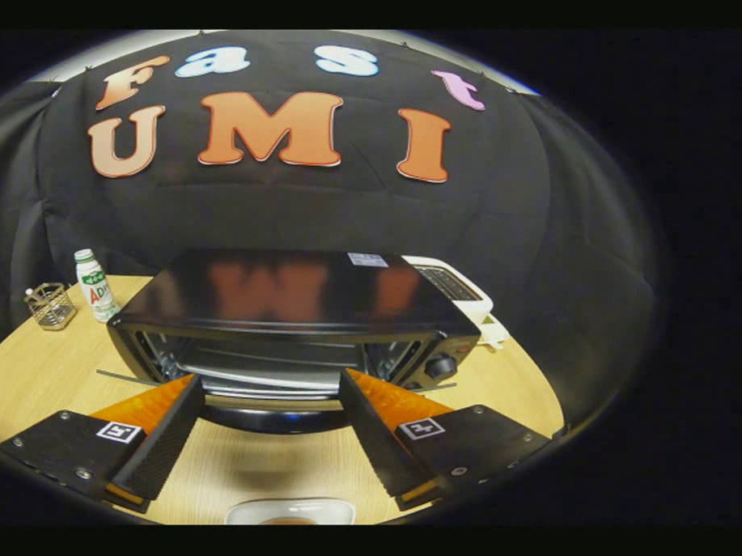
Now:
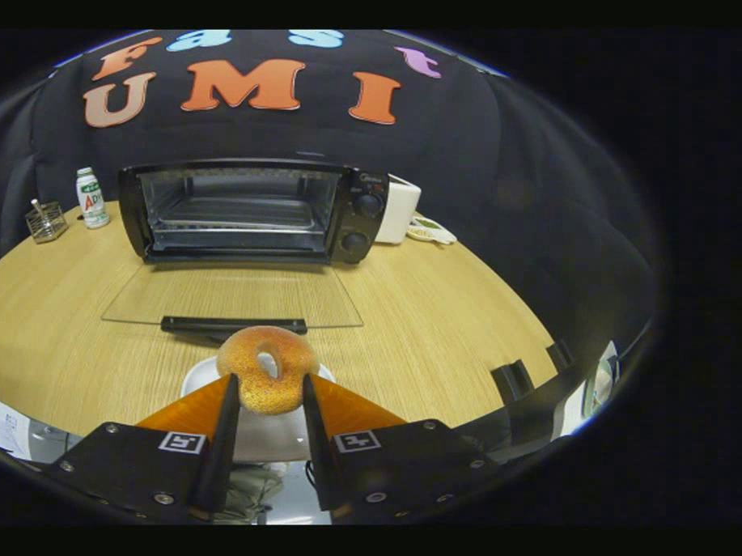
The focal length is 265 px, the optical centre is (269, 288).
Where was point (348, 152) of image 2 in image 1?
[397, 224]
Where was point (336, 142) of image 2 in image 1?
[381, 209]
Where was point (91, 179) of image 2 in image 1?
[93, 267]
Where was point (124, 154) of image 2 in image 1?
[138, 217]
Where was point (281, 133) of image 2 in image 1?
[319, 200]
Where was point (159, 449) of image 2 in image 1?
on the gripper
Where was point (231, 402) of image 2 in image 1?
on the gripper
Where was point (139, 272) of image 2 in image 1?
hidden
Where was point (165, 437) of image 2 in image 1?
on the gripper
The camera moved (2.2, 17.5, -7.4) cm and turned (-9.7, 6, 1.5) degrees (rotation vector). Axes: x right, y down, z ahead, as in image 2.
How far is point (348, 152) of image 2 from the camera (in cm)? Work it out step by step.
In image 1: (397, 224)
Lens distortion: too large to triangulate
Depth by eye ≈ 74.9 cm
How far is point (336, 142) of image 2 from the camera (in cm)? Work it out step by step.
In image 1: (381, 209)
Lens distortion: too large to triangulate
Depth by eye ≈ 72.5 cm
